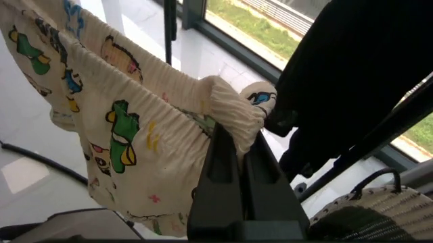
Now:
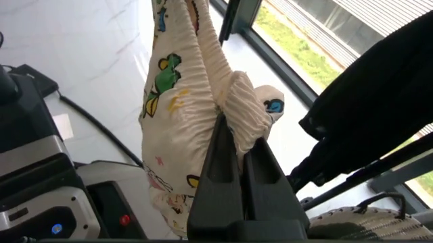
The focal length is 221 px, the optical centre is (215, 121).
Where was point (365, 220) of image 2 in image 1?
[362, 200]
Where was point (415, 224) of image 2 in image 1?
[412, 194]
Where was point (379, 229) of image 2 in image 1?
[378, 206]
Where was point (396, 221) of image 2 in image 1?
[393, 194]
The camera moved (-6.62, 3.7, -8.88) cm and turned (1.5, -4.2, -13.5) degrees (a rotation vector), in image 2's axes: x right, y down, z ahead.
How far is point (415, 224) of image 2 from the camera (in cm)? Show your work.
Same point in image 1: (412, 194)
Lens distortion: small
Corrected for the turn = (412, 194) rotated by (-1.5, 4.2, 13.5) degrees = (420, 256)
Disparity in y = 256 - 224 = 32 px
Pixels from centre = 256 - 121 = 135 px
Depth = (focal length * move down - pixels from centre * move ahead) / disparity = (221 * 3.7 - 135 * (-8.88)) / 32 = (817.7 - (-1198.8)) / 32 = 2016.5 / 32 = 63.0 cm
